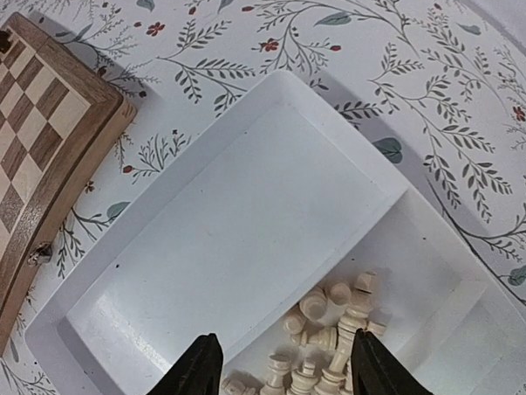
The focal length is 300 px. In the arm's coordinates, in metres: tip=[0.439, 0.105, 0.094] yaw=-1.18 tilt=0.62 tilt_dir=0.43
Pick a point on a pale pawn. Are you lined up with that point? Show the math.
Pale pawn: pixel (305, 380)
Spot straight below the gripper: (287, 306)
Offset right in the image ~ 0.011 m
Offset up in the image ~ -0.048 m
Image right, in the arm's axes = (cos(yaw), sin(yaw)) = (cos(-1.18), sin(-1.18)) = (0.381, -0.925)
Image up, in the arm's axes = (-sin(yaw), cos(yaw)) = (0.925, 0.381)
Move = offset right * image right + offset up * image up = 0.011 * (0.381, -0.925) + (-0.048) * (0.925, 0.381) = (-0.040, -0.028) m
New position = tip + move = (0.439, 0.105) + (-0.040, -0.028) = (0.399, 0.077) m
Length of the move = sqrt((-0.040)**2 + (-0.028)**2) = 0.049 m
Lined up (within 0.02 m)? 0.049 >= 0.02, so no
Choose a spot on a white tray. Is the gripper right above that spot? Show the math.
White tray: pixel (277, 192)
Spot straight below the gripper: (287, 306)
Offset right in the image ~ -0.004 m
Offset up in the image ~ 0.071 m
Image right, in the arm's axes = (cos(yaw), sin(yaw)) = (cos(-1.18), sin(-1.18)) = (0.381, -0.925)
Image up, in the arm's axes = (-sin(yaw), cos(yaw)) = (0.925, 0.381)
Move = offset right * image right + offset up * image up = -0.004 * (0.381, -0.925) + 0.071 * (0.925, 0.381) = (0.064, 0.031) m
New position = tip + move = (0.439, 0.105) + (0.064, 0.031) = (0.503, 0.136) m
Length of the move = sqrt(0.064**2 + 0.031**2) = 0.071 m
Lined up (within 0.02 m)? 0.071 >= 0.02, so no
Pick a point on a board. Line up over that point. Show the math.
Board: pixel (63, 118)
Spot straight below the gripper: (287, 306)
Offset right in the image ~ -0.167 m
Offset up in the image ~ 0.129 m
Image right, in the arm's axes = (cos(yaw), sin(yaw)) = (cos(-1.18), sin(-1.18)) = (0.381, -0.925)
Image up, in the arm's axes = (-sin(yaw), cos(yaw)) = (0.925, 0.381)
Move = offset right * image right + offset up * image up = -0.167 * (0.381, -0.925) + 0.129 * (0.925, 0.381) = (0.056, 0.204) m
New position = tip + move = (0.439, 0.105) + (0.056, 0.204) = (0.495, 0.309) m
Length of the move = sqrt(0.056**2 + 0.204**2) = 0.212 m
Already lined up (within 0.02 m)? 0.212 >= 0.02, so no
